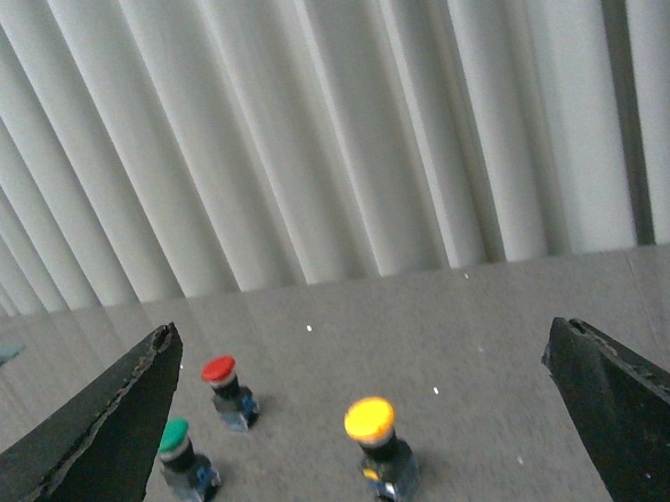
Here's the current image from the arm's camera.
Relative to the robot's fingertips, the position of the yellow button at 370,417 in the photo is lower.
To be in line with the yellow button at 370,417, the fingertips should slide 3.3 centimetres right.
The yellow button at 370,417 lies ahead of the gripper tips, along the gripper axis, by 14.3 centimetres.
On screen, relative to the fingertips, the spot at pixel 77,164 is higher.
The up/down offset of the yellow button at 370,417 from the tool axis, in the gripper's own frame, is 21.2 centimetres down.
